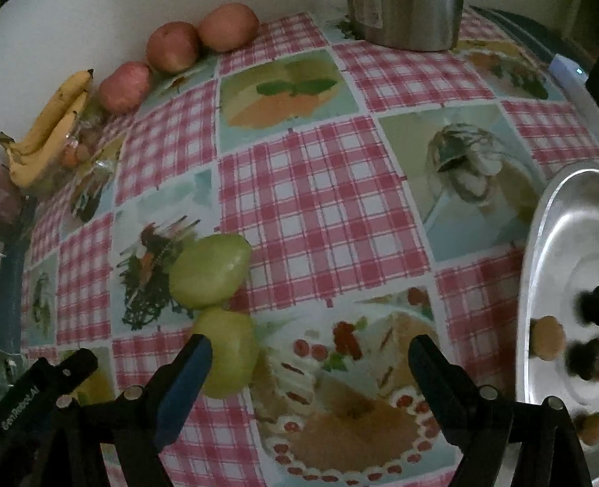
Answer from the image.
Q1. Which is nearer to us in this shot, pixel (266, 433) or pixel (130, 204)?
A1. pixel (266, 433)

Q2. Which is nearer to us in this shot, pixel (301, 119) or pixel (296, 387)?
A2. pixel (296, 387)

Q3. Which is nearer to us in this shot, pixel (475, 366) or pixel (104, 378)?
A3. pixel (475, 366)

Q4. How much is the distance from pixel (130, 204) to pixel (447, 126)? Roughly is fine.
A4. 28 cm

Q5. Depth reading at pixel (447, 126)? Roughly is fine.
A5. 17 cm

